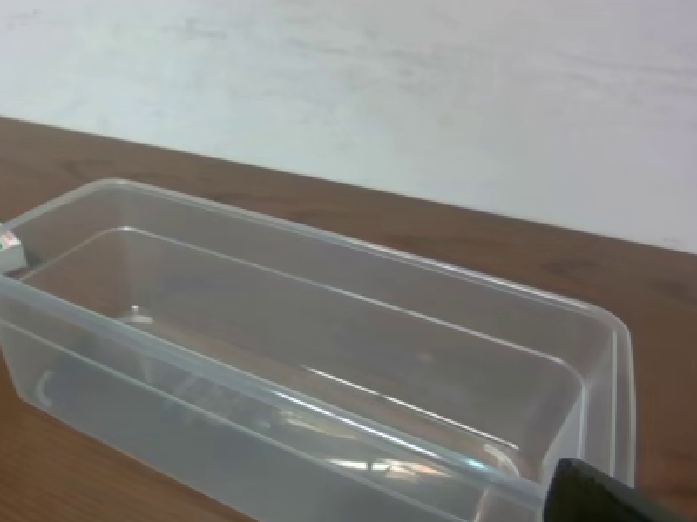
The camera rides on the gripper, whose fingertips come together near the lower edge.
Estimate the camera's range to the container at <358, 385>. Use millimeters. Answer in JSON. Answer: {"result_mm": 361}
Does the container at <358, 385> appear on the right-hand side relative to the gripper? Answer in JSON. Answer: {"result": true}
